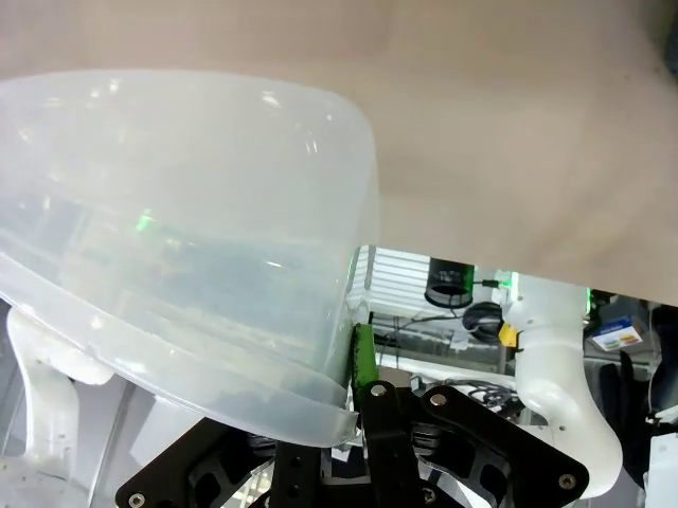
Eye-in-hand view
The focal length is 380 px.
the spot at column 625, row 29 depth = 0.167m
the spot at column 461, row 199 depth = 0.348m
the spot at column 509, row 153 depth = 0.289m
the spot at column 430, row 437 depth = 0.100m
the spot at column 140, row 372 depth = 0.097m
